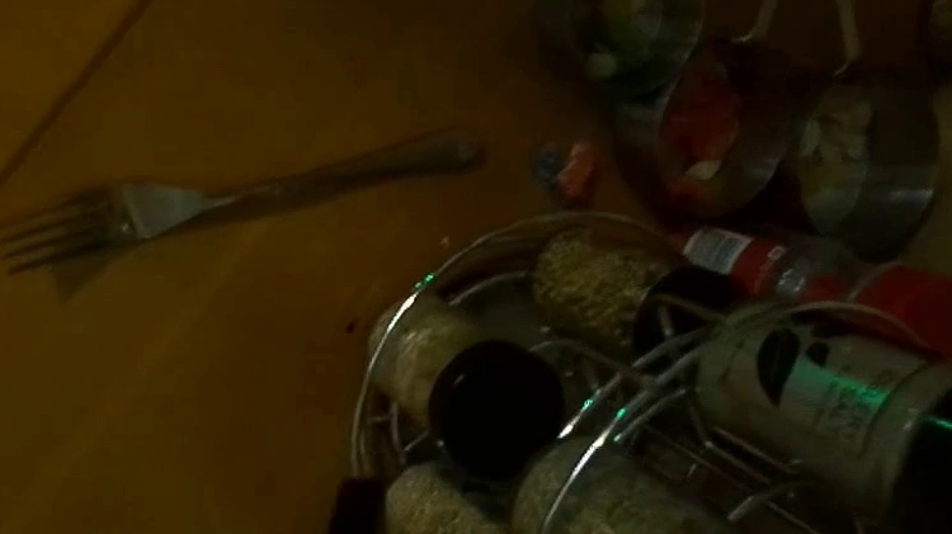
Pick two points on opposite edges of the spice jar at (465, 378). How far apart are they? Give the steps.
Real size ≈ 3.8 cm
Edges: (421, 425), (502, 340)
Apparent size = √((502 - 421)² + (425 - 340)²) = 117 px
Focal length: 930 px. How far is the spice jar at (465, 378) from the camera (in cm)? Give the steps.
Depth = focal length × real size / apparent size = 930 × 3.8 / 117 = 30.2 cm
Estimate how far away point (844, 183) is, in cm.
45.8
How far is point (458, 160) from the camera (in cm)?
38.1
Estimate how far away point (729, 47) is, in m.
0.397
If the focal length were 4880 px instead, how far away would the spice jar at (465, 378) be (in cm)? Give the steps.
Depth = focal length × real size / apparent size = 4880 × 3.8 / 117 = 158.5 cm
